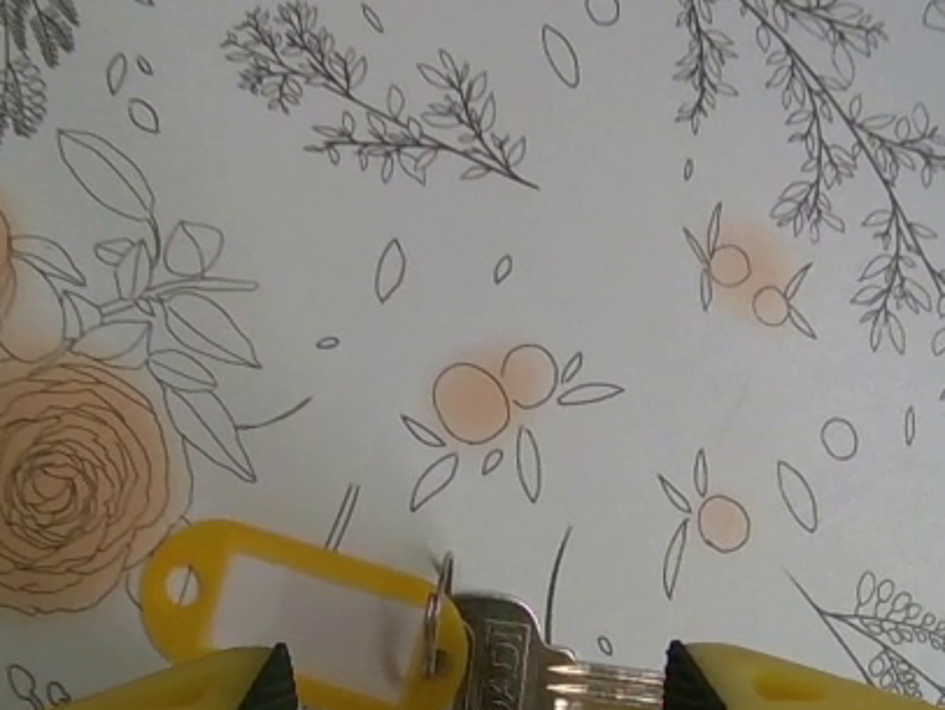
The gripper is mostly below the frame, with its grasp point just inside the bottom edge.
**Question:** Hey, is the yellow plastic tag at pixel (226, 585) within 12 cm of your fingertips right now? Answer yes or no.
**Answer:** yes

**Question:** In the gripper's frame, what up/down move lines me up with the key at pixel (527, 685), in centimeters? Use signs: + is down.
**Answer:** 3.0

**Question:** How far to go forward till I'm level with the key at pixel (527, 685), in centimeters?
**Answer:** 2.9

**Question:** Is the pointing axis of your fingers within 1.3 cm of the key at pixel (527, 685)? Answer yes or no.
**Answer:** no

